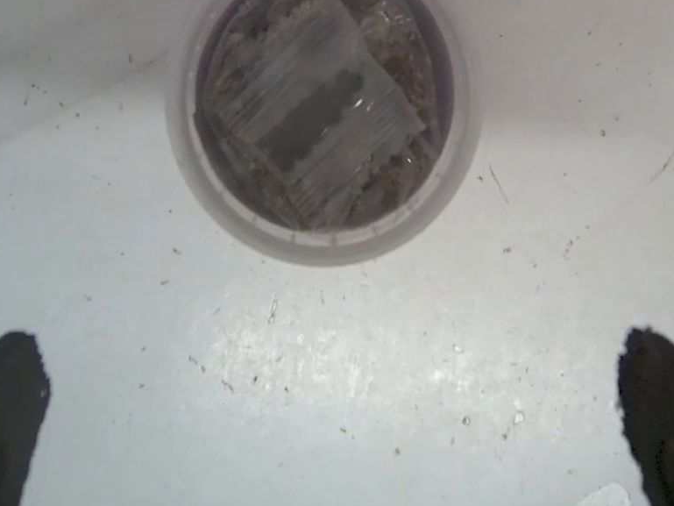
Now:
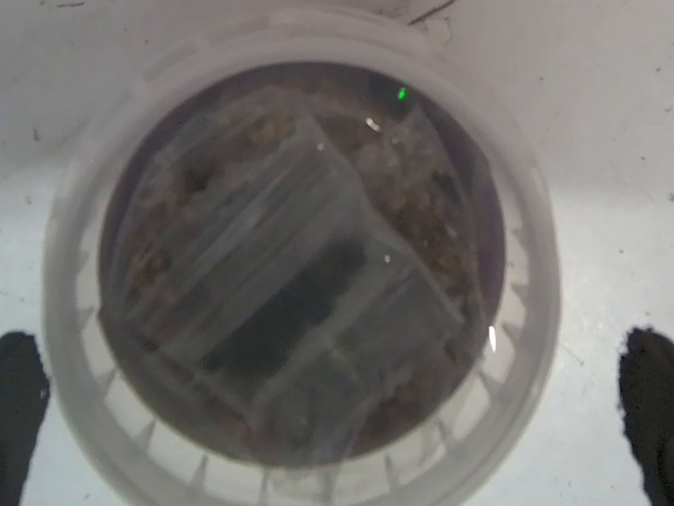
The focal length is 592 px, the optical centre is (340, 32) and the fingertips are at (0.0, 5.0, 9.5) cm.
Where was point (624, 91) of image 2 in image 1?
[564, 48]
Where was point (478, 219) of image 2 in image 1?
[436, 72]
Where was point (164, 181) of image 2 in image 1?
[238, 30]
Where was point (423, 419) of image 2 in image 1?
[398, 206]
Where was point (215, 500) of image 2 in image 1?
[264, 232]
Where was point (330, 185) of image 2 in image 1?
[342, 33]
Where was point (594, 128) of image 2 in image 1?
[542, 75]
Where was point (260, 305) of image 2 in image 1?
[294, 107]
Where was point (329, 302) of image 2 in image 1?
[339, 111]
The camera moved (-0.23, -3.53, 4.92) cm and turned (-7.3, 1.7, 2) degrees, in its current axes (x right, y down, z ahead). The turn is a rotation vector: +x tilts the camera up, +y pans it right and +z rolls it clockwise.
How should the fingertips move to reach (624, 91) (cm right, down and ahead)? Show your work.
Match in image 1: (564, 48)
Lens distortion: small
Without the rotation = (564, 48) rotated by (7.3, -1.7, -2) degrees = (544, -35)
Shift in y = -35 - 91 = -126 px
Pixels from centre = -35 - 32 = -67 px
Depth = (focal length · move down - pixels from centre · move ahead) / shift = (592 · (-3.53) - (-67) · 4.92) / (-126) = (-2089.76 - (-329.64)) / (-126) = -1760.12 / (-126) = 14.0 cm
Right of the camera = (x - centre x) · depth / focal length = (624 - 340) · 14.0 / 592 = 6.7 cm
Down from the camera = (y - centre y) · depth / focal length = (91 - 32) · 14.0 / 592 = 1.4 cm
From the fingertips = (right, down, depth) - fingertips = (6.7, 1.4, 14.0) - (0.0, 5.0, 9.5) = (6.7, -3.6, 4.5) cm
Between the fingers? no
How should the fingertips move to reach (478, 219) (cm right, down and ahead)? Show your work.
Match in image 1: (436, 72)
Lens distortion: small
Without the rotation = (436, 72) rotated by (7.3, -1.7, -2) degrees = (418, -7)
Shift in y = -7 - 219 = -226 px
Pixels from centre = -7 - 32 = -39 px
Depth = (focal length · move down - pixels from centre · move ahead) / shift = (592 · (-3.53) - (-39) · 4.92) / (-226) = (-2089.76 - (-191.88)) / (-226) = -1897.88 / (-226) = 8.4 cm
Right of the camera ≈ 2.0 cm
Down from the camera ≈ 2.5 cm
From the fingertips = (right, down, depth) - fingertips = (2.0, 2.5, 8.4) - (0.0, 5.0, 9.5) = (2.0, -2.5, -1.1) cm
Between the fingers? no
